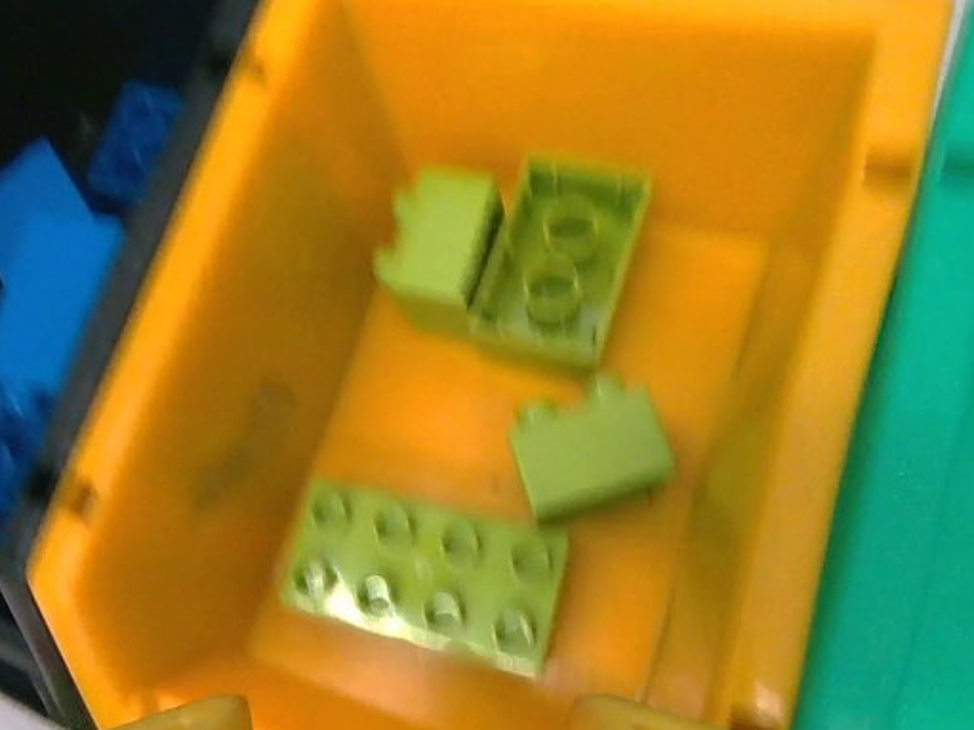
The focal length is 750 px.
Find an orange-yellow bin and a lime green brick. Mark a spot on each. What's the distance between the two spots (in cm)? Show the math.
Orange-yellow bin: at (772, 107), depth ≈ 14.9 cm
Lime green brick: at (433, 576), depth ≈ 17.2 cm
Difference in the image plane ≈ 11.9 cm
Depth difference = 17.2 - 14.9 = 2.3 cm
Total distance = √(difference in the image plane² + depth difference²) = √(11.9² + 2.3²) = 12.1 cm
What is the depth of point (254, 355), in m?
0.161
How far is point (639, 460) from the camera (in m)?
0.157
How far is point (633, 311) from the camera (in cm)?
19.4
